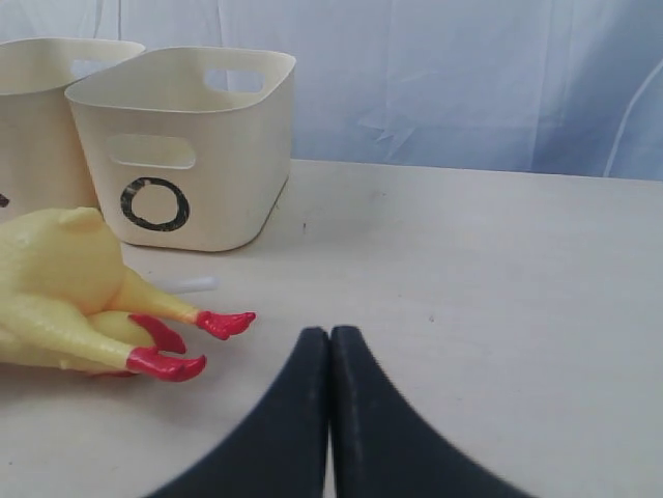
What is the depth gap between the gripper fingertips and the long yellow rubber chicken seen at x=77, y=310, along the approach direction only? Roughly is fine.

0.18 metres

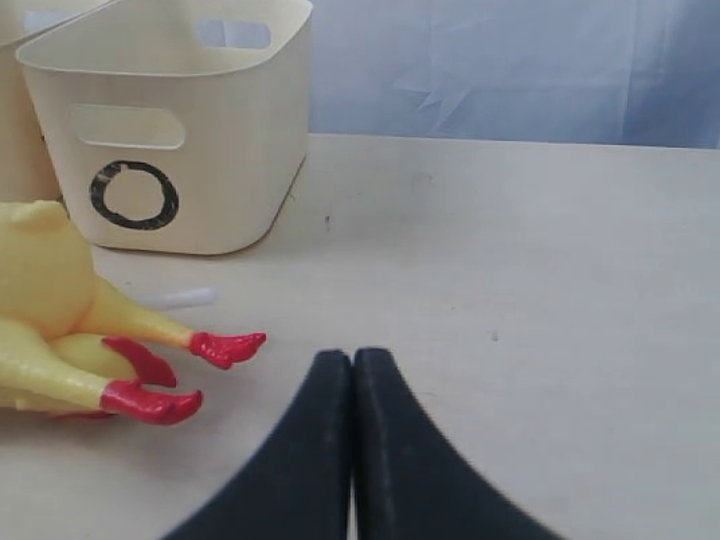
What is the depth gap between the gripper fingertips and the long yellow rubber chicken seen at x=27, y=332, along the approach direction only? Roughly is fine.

0.18 metres

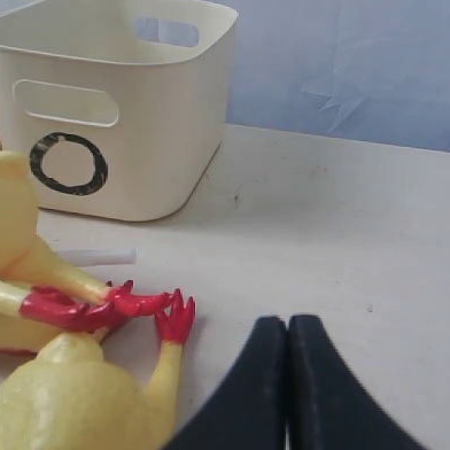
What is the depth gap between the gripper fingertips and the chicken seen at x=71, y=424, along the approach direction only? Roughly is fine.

0.08 metres

